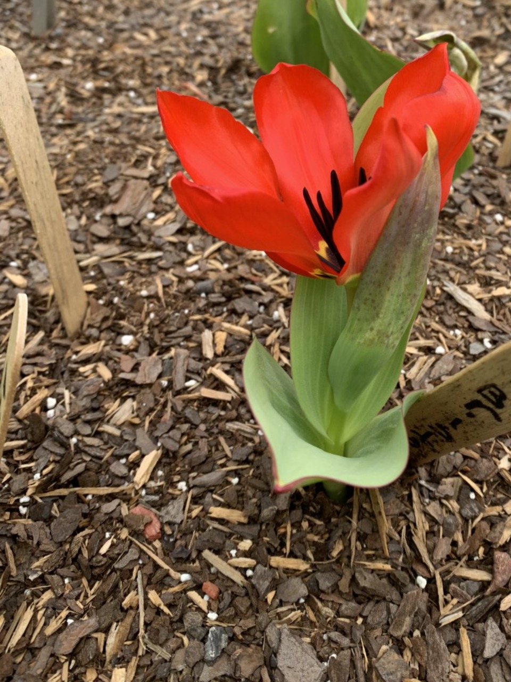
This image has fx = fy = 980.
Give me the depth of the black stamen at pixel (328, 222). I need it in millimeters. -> 302 mm
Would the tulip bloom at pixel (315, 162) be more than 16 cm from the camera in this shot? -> Yes
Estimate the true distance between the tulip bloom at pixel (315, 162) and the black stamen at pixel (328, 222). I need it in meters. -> 0.020 m
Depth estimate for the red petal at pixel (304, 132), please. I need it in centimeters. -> 30.4 cm
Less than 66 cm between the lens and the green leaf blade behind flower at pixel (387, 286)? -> Yes
